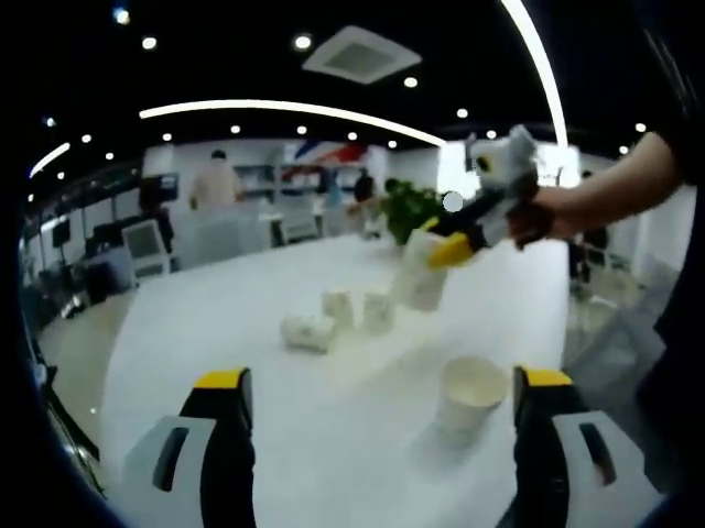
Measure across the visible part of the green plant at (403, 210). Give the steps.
Real size ≈ 21.2 cm
Endpoints: (387, 224), (430, 189)
Apparent size = √((430 − 387)² + (224 − 189)²) = 55 px
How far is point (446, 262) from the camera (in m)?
0.25
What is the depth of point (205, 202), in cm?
176.5
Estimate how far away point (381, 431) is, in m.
0.23
